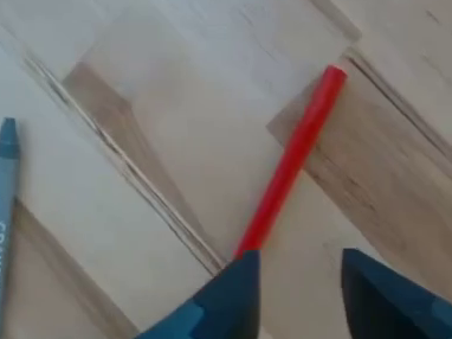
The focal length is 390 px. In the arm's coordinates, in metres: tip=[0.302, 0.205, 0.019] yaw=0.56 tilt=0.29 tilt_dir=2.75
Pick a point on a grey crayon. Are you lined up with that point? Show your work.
Grey crayon: pixel (2, 180)
Spot straight below the gripper: (312, 242)
Gap right in the picture ≈ -0.116 m
Gap up in the picture ≈ 0.021 m
Picture right, in the arm's axes = (cos(yaw), sin(yaw)) = (cos(0.56), sin(0.56)) = (0.847, 0.531)
Picture up, in the arm's axes = (-sin(yaw), cos(yaw)) = (-0.531, 0.847)
Move = gap right × picture right + gap up × picture up = -0.116 × (0.847, 0.531) + 0.021 × (-0.531, 0.847) = (-0.109, -0.044) m
New position = tip + move = (0.302, 0.205) + (-0.109, -0.044) = (0.193, 0.161) m
Length of the move = √((-0.109)² + (-0.044)²) = 0.118 m
Lined up (within 0.02 m)? 0.118 ≥ 0.02, so no
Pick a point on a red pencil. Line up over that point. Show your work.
Red pencil: pixel (307, 130)
Spot straight below the gripper: (312, 242)
Gap right in the picture ≈ -0.002 m
Gap up in the picture ≈ 0.038 m
Picture right, in the arm's axes = (cos(yaw), sin(yaw)) = (cos(0.56), sin(0.56)) = (0.847, 0.531)
Picture up, in the arm's axes = (-sin(yaw), cos(yaw)) = (-0.531, 0.847)
Move = gap right × picture right + gap up × picture up = -0.002 × (0.847, 0.531) + 0.038 × (-0.531, 0.847) = (-0.022, 0.031) m
New position = tip + move = (0.302, 0.205) + (-0.022, 0.031) = (0.280, 0.236) m
Length of the move = √((-0.022)² + 0.031²) = 0.038 m
Lined up already (within 0.02 m)? 0.038 ≥ 0.02, so no
